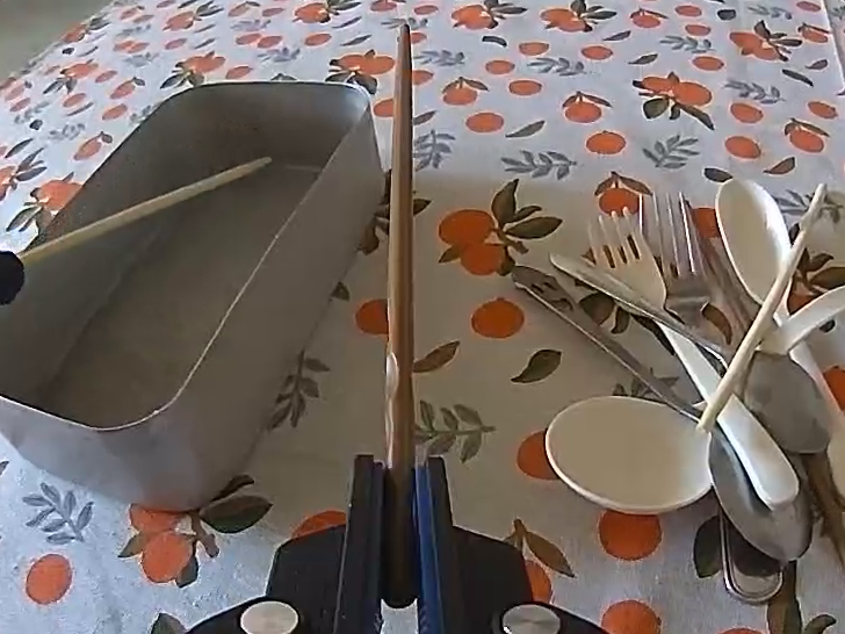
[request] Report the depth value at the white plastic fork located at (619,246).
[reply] 308mm
